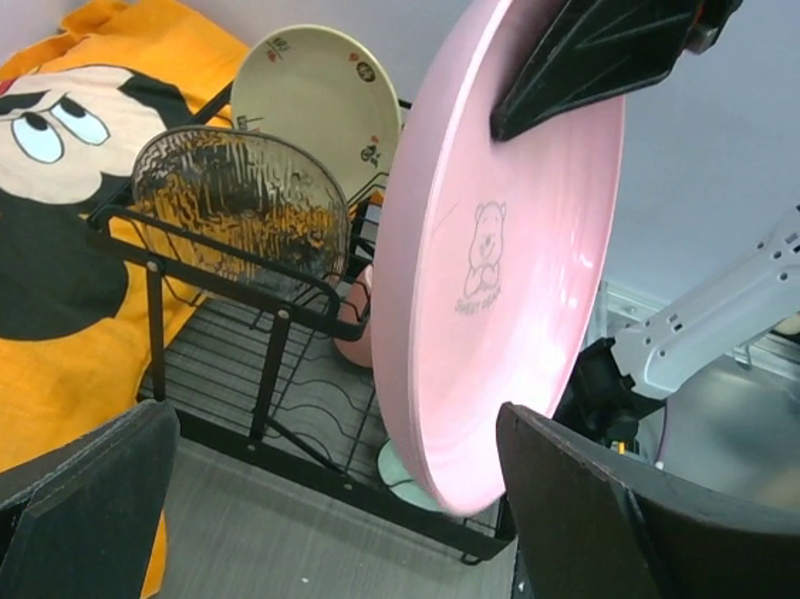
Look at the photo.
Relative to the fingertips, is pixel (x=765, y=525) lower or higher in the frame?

lower

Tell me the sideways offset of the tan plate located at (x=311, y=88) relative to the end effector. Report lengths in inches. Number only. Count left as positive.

+0.9

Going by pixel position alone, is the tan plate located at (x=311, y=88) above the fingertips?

yes

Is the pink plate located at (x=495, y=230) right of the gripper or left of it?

right

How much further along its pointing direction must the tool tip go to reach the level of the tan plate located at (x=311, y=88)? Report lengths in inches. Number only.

15.0

